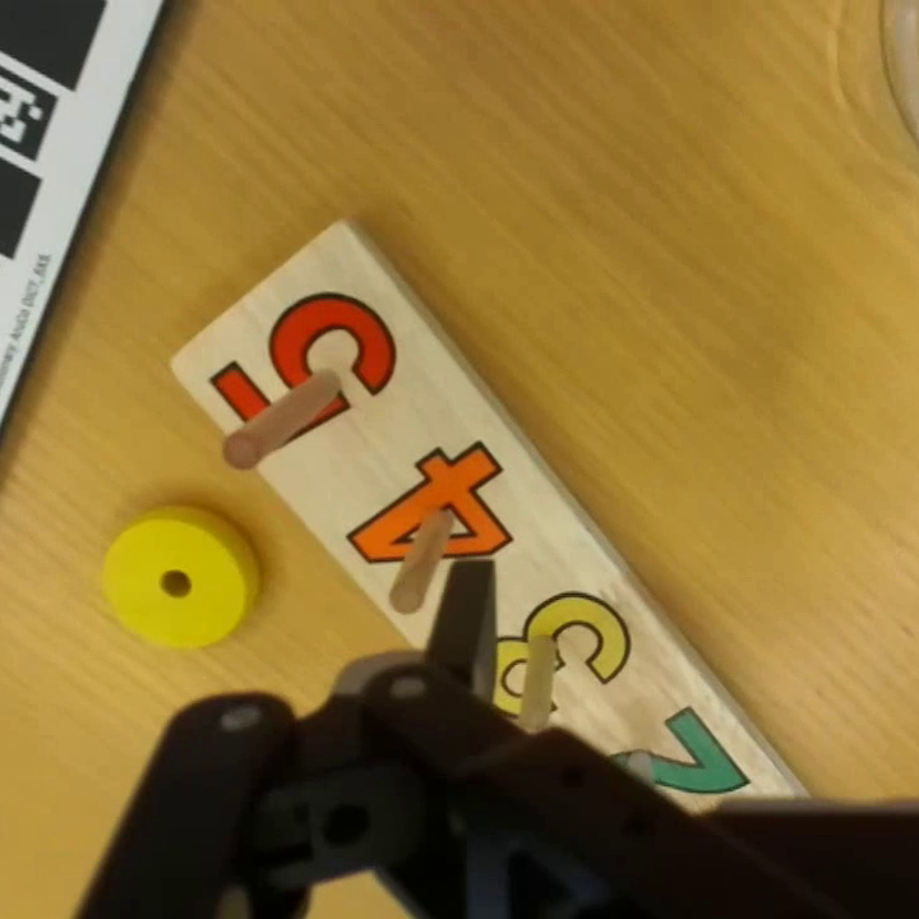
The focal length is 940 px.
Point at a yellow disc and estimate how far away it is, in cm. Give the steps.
Pixel: (180, 563)
Opposite edges: (129, 526), (233, 630)
Size in the image = sqrt((233 - 129)**2 + (630 - 526)**2) = 147 px
Physical size ~ 3.6 cm
Depth = focal length * physical size / size in the image = 940 * 3.6 / 147 = 23.0 cm
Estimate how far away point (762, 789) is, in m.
0.244
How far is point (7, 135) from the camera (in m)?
0.200
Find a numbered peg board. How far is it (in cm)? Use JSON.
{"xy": [412, 448], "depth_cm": 21.6}
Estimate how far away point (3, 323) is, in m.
0.214
